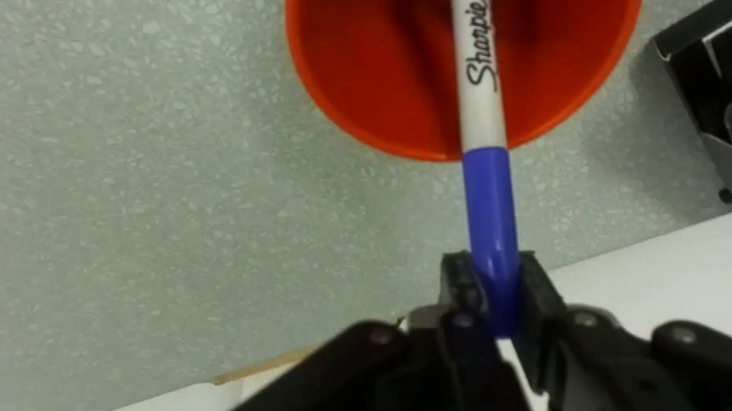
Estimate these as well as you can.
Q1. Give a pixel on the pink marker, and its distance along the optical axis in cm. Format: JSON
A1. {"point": null, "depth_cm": null}

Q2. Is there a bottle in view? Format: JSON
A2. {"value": false}

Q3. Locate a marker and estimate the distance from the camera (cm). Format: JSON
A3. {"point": [478, 77], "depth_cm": 16.1}

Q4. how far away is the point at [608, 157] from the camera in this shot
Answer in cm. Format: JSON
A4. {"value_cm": 29.3}

